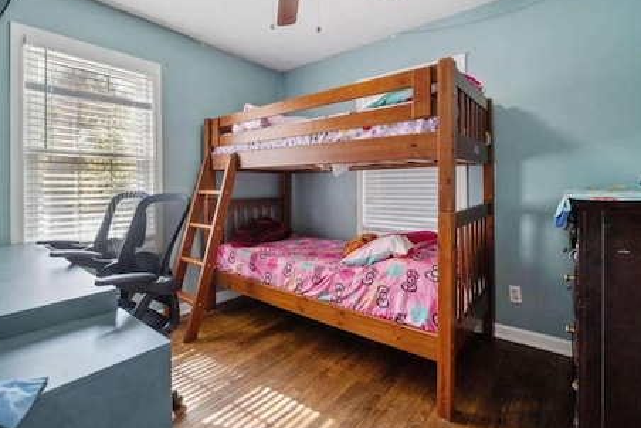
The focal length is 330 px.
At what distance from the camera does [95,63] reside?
2315 millimetres

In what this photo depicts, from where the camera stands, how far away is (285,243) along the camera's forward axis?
3135 millimetres

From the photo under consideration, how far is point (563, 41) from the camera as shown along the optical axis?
7.66 feet

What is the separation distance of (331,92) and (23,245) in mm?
2222

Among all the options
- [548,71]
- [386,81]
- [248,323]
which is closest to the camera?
[386,81]

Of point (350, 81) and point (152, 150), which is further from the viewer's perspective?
point (350, 81)

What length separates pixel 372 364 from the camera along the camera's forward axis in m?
2.24

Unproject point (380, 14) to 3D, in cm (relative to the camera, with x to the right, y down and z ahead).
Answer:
(47, -160, 265)

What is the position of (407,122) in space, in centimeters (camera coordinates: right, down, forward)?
(47, -52, 188)

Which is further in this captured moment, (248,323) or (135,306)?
(248,323)

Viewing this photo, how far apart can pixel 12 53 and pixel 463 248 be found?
10.1ft

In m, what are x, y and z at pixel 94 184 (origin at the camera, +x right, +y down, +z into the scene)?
(-1.73, -0.22, 2.38)

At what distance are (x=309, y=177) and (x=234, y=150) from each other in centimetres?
110

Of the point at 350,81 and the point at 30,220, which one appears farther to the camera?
the point at 350,81

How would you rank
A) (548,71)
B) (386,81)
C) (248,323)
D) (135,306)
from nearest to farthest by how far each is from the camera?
(135,306), (386,81), (548,71), (248,323)

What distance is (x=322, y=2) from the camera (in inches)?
95.6

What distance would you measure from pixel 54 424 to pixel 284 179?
3198 millimetres

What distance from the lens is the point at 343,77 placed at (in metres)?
3.35

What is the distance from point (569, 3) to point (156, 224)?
3.37 metres

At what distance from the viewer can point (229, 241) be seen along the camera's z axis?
3.16 meters

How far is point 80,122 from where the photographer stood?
228 centimetres

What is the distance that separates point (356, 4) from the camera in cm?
249

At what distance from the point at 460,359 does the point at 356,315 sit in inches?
32.9
